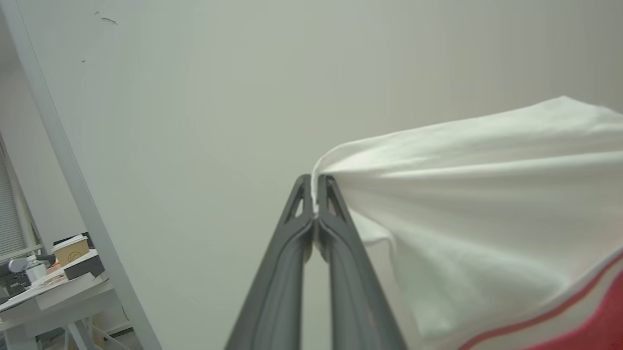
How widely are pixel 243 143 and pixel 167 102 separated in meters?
0.10

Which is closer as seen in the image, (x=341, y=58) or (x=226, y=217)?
(x=341, y=58)

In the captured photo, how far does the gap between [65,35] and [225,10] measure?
0.20 m

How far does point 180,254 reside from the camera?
359 millimetres

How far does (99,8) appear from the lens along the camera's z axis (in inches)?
11.56

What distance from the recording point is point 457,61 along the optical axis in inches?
13.43

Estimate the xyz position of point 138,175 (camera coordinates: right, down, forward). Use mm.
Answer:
(-223, 0, 333)

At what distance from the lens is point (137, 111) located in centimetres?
31.4

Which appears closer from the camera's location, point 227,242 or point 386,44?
point 386,44

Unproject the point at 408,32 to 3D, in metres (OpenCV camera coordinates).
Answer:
(0.123, -0.181, 0.331)

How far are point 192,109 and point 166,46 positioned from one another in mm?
81

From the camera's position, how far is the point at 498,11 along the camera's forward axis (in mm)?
334

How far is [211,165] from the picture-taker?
1.124ft

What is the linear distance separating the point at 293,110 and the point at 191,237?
0.720 ft

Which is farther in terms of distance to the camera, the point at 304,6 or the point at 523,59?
the point at 523,59

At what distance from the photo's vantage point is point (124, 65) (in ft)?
0.99

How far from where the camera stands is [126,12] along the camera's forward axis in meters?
0.30
